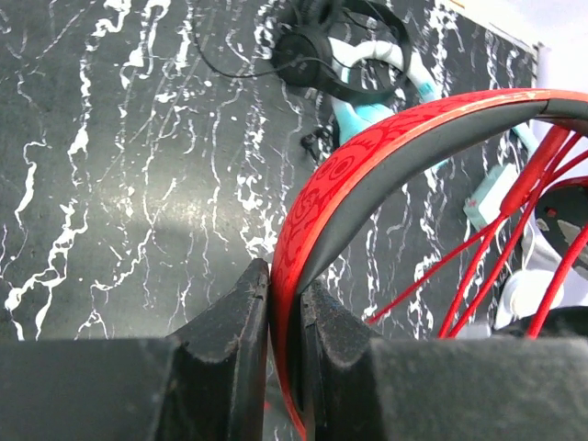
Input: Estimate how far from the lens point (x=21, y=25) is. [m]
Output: around 0.378 m
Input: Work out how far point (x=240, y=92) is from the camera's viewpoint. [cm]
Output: around 48.0 cm
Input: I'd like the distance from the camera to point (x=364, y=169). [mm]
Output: around 107 mm
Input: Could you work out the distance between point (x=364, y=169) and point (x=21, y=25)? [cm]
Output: around 42.9 cm
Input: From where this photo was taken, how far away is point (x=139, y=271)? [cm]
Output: around 41.6 cm
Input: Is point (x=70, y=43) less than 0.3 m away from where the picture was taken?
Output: no
